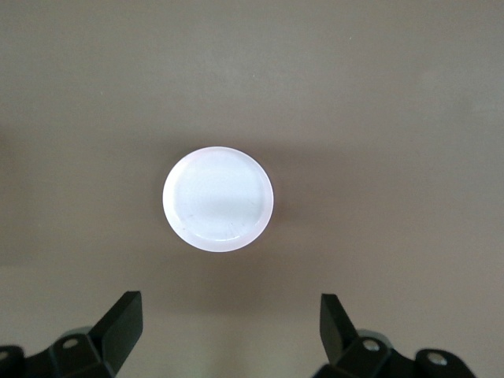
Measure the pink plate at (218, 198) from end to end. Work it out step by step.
True size: about 18.5 cm
Edge pixels: (162, 199), (273, 199)
Size in the image = 273 - 162 = 111 px
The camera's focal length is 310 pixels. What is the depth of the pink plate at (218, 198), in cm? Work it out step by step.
Distance from the camera = focal length * true size / size in the image = 310 * 18.5 / 111 = 51.7 cm
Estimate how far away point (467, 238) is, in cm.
57.0
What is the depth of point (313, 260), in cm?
56.8
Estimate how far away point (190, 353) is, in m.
0.61
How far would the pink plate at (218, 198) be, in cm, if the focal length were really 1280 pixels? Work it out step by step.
Distance from the camera = focal length * true size / size in the image = 1280 * 18.5 / 111 = 213.3 cm
